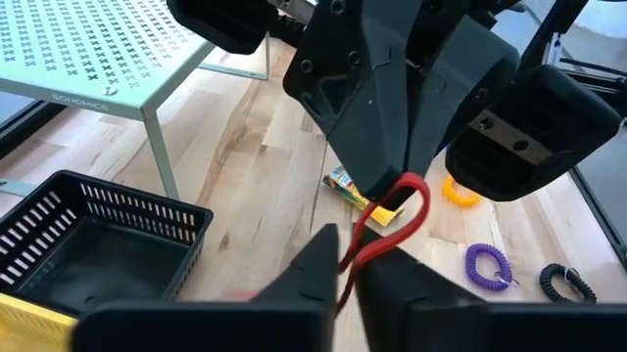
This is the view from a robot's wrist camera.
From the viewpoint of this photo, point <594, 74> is 65.5 cm away.
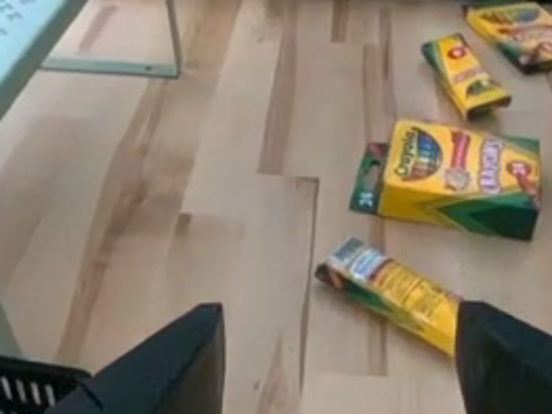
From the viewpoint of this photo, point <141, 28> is 61.4 cm away.
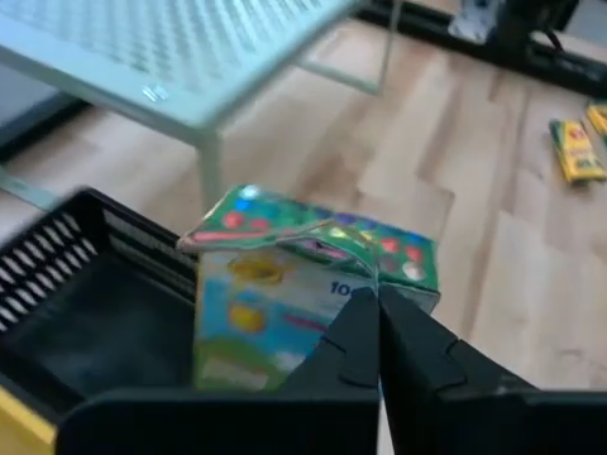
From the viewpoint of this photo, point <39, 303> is 28.2 cm away.
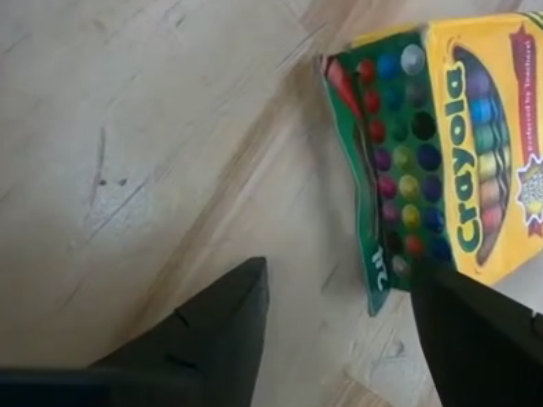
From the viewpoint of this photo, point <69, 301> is 8.1 cm away.
